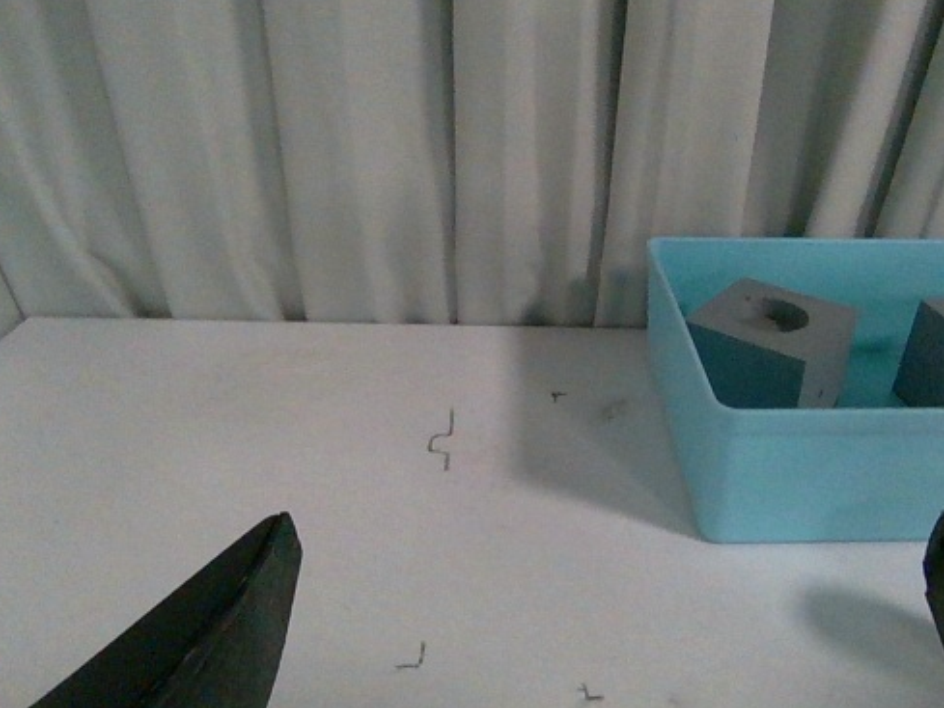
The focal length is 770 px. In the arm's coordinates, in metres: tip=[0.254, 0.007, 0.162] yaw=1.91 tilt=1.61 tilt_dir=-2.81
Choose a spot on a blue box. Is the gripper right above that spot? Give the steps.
Blue box: pixel (751, 485)
Spot straight below the gripper: below the picture
Gap right in the picture ~ 0.126 m
Gap up in the picture ~ 0.268 m
Picture right, in the arm's axes = (cos(yaw), sin(yaw)) = (cos(1.91), sin(1.91)) = (-0.333, 0.943)
Picture up, in the arm's axes = (-sin(yaw), cos(yaw)) = (-0.943, -0.333)
Move = gap right * picture right + gap up * picture up = 0.126 * (-0.333, 0.943) + 0.268 * (-0.943, -0.333) = (-0.295, 0.030) m
Goal = tip + move = (0.254, 0.007) + (-0.295, 0.030) = (-0.041, 0.037) m
Length of the move = sqrt((-0.295)**2 + 0.030**2) = 0.297 m
Lined up (within 0.02 m)? 0.297 >= 0.02, so no
